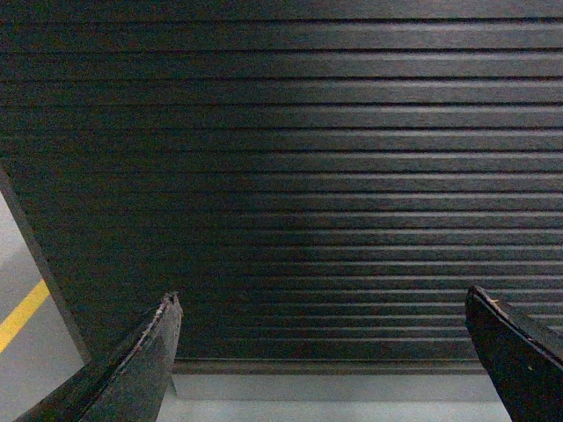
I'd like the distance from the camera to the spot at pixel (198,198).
376 mm

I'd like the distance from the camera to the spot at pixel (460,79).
311 mm

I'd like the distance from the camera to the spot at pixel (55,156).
352 mm

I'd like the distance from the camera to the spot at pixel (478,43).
295 mm

